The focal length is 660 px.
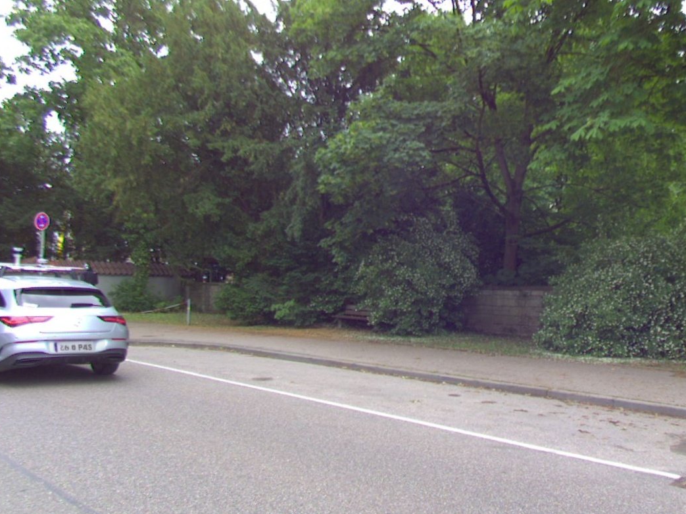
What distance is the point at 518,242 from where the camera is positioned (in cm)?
1777

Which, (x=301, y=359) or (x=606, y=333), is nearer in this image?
(x=606, y=333)

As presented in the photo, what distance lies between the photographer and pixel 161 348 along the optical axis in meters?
8.97

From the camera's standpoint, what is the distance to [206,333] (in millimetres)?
18591

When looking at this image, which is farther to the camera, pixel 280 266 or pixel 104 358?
pixel 280 266

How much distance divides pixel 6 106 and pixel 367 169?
18781mm

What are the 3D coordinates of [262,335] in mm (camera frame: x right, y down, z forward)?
(-2066, 2024, 17916)

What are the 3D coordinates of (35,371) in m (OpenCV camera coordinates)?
(-3.42, 1.25, 8.07)

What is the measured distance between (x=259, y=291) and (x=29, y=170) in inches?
556

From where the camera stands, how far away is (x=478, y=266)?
1771cm

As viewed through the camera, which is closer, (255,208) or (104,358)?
(104,358)

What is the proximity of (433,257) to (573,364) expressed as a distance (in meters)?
5.80

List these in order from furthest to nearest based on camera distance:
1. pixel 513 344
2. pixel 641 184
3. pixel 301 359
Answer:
pixel 641 184 > pixel 513 344 > pixel 301 359

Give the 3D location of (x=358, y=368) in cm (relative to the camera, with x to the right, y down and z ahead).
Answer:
(30, 190, 1161)

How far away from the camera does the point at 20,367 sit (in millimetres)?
8130

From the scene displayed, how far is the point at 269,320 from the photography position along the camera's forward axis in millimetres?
20972

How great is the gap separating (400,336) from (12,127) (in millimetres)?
16346

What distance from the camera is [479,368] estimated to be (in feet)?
36.9

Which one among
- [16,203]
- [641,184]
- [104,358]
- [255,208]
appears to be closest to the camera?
[104,358]

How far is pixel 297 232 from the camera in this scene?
17352 mm

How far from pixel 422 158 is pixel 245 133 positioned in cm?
818

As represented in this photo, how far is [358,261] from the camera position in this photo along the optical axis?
64.1ft

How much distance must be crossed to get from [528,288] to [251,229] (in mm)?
8217
